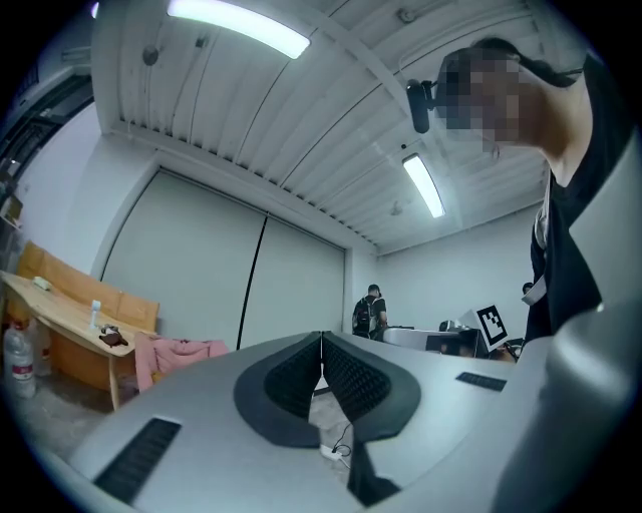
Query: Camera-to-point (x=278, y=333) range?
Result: It's roughly 1.87 m from the lens.
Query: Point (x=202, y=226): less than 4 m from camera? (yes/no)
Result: Yes
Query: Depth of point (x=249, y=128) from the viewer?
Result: Roughly 1.32 m from the viewpoint.
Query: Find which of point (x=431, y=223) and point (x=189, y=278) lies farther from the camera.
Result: The more distant is point (x=431, y=223).
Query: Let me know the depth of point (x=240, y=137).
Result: The camera is 1.42 m from point (x=240, y=137).
